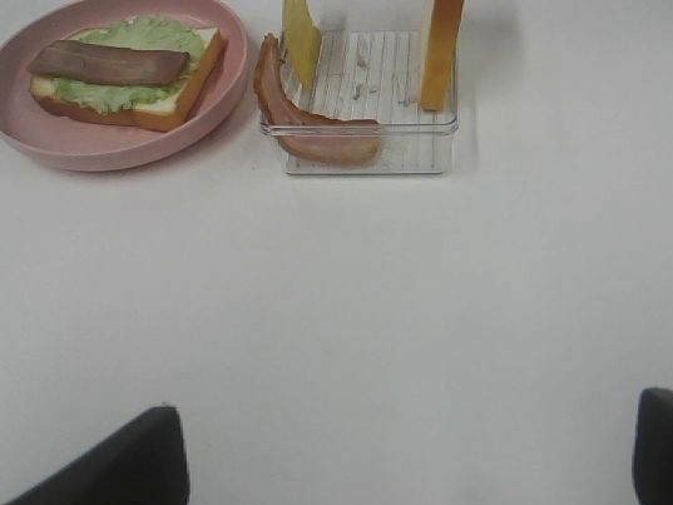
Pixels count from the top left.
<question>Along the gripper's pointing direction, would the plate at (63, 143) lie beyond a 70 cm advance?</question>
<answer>No.</answer>
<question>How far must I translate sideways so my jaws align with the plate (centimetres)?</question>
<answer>My estimate is 24.0 cm to the left.</answer>
